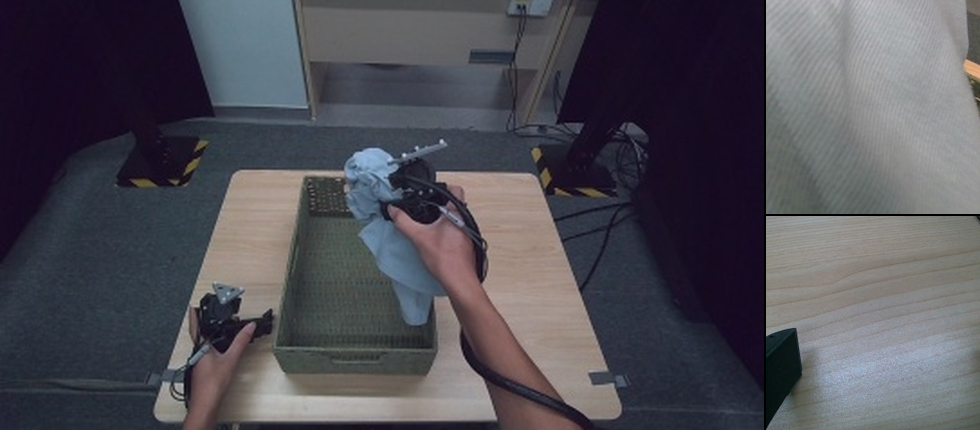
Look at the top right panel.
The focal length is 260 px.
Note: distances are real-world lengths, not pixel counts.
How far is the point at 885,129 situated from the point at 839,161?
0.013 metres

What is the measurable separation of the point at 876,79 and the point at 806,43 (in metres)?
0.019

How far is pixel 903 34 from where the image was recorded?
0.234ft

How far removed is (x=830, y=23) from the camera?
6.2 cm

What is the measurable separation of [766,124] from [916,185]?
1.47 inches

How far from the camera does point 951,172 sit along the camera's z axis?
0.067 meters

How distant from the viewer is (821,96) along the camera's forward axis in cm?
5.8

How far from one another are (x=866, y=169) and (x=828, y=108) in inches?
0.64

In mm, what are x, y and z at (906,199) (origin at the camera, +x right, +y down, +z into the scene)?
(8, 22, 62)

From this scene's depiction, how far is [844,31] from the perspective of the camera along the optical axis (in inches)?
2.53

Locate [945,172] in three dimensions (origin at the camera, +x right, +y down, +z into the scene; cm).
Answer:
(1.8, 1.6, 6.7)

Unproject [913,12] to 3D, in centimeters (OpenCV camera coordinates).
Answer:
(1.1, -2.5, 7.4)

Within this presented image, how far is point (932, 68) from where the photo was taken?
72 millimetres

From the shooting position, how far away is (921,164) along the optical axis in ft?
0.213

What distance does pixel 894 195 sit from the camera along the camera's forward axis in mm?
61

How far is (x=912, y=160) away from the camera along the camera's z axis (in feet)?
0.211
